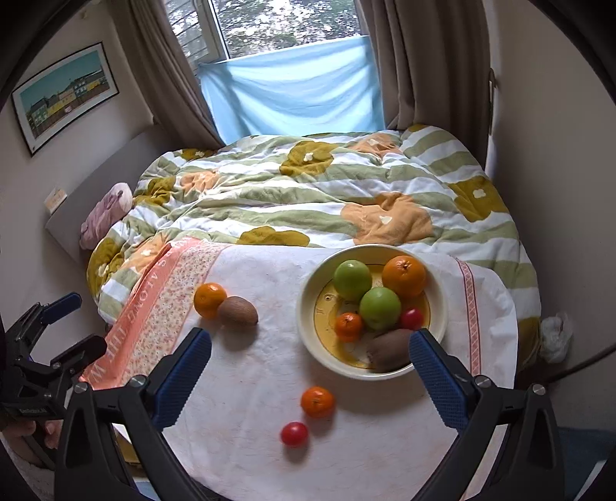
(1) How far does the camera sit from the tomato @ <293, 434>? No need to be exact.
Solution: Estimated at 209 millimetres.
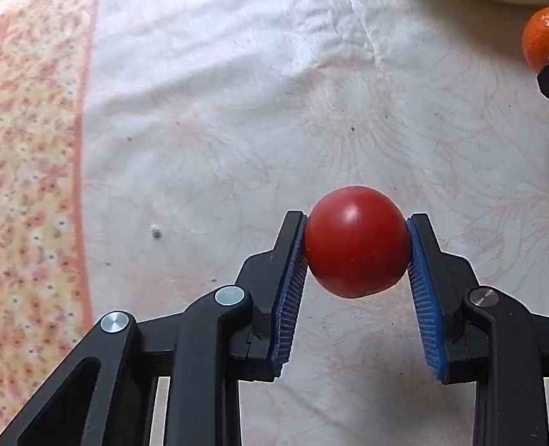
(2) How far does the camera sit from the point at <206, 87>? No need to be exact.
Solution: Estimated at 195 millimetres.
